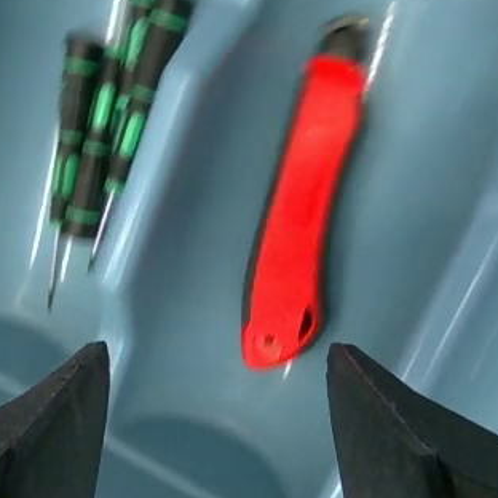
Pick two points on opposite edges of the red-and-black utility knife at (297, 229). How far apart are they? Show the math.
True span ≈ 15.6 cm
Opposite edges: (271, 366), (338, 18)
Span in pixels = sqrt((338 - 271)^2 + (366 - 18)^2) = 354 px
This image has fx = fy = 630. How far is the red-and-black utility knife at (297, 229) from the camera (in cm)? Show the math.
Distance = focal length * true span / span in pixels = 630 * 15.6 / 354 = 27.8 cm
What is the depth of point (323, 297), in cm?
28.8
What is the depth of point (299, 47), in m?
0.274
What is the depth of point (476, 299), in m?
0.222
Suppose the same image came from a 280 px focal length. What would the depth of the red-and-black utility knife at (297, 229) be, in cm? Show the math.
Distance = focal length * true span / span in pixels = 280 * 15.6 / 354 = 12.3 cm
